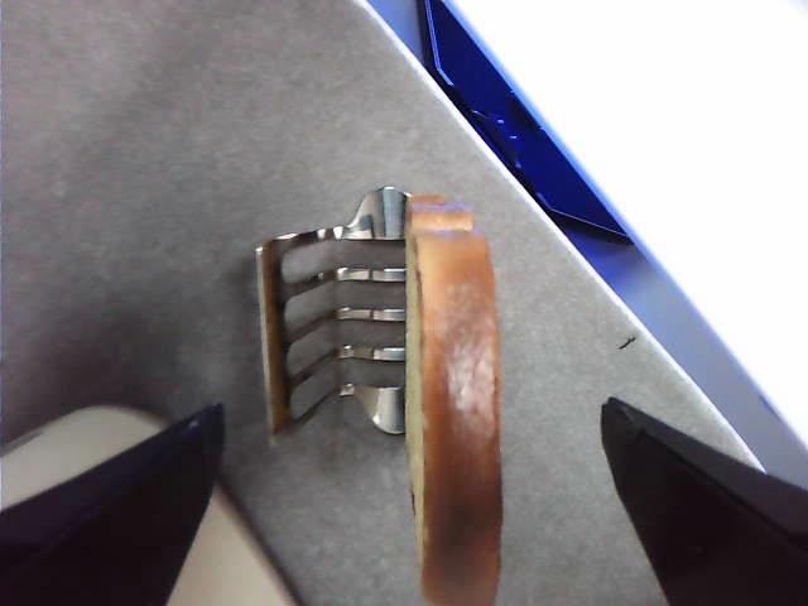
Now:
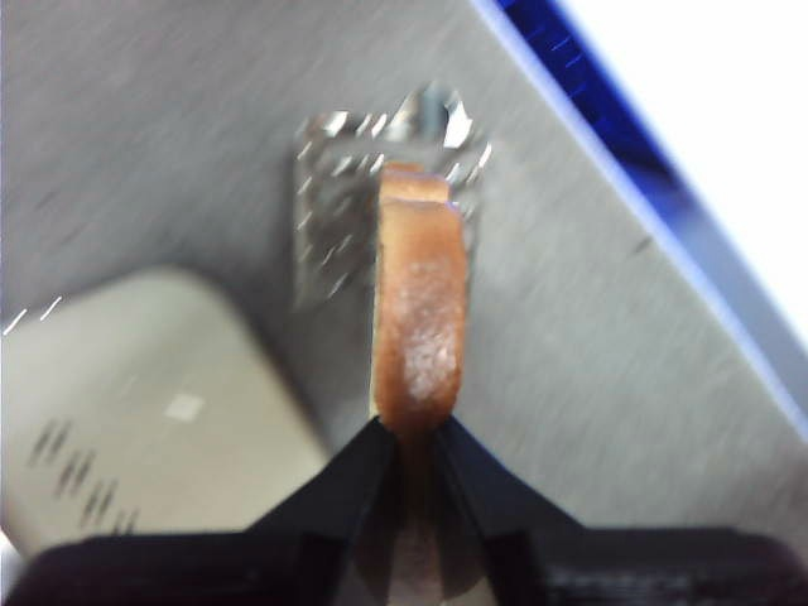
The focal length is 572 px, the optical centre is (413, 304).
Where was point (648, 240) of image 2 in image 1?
[635, 335]
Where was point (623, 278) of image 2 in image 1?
[611, 375]
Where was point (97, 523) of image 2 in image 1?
out of view
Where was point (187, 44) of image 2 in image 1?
[131, 157]
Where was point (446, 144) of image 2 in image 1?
hidden
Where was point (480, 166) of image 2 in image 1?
hidden
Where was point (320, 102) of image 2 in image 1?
[280, 211]
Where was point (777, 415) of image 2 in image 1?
hidden
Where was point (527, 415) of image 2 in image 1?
[522, 529]
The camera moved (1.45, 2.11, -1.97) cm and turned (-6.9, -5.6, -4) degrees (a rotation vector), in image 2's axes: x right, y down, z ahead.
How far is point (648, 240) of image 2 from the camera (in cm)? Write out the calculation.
Match in image 1: (635, 335)
Lens distortion: small
Without the rotation = (635, 335) rotated by (6.9, 5.6, 4) degrees = (701, 284)
Parallax in x = 701 - 648 = 53 px
Pixels from centre = 701 - 413 = 288 px
Depth = (focal length * move right - pixels from centre * move ahead) / parallax = (572 * 1.45 - 288 * (-1.97)) / 53 = (829.4 - (-567.36)) / 53 = 1396.76 / 53 = 26.4 cm
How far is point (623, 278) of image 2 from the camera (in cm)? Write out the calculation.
Match in image 1: (611, 375)
Lens distortion: small
Without the rotation = (611, 375) rotated by (6.9, 5.6, 4) degrees = (671, 323)
Parallax in x = 671 - 623 = 48 px
Pixels from centre = 671 - 413 = 258 px
Depth = (focal length * move right - pixels from centre * move ahead) / parallax = (572 * 1.45 - 258 * (-1.97)) / 48 = (829.4 - (-508.26)) / 48 = 1337.66 / 48 = 27.9 cm
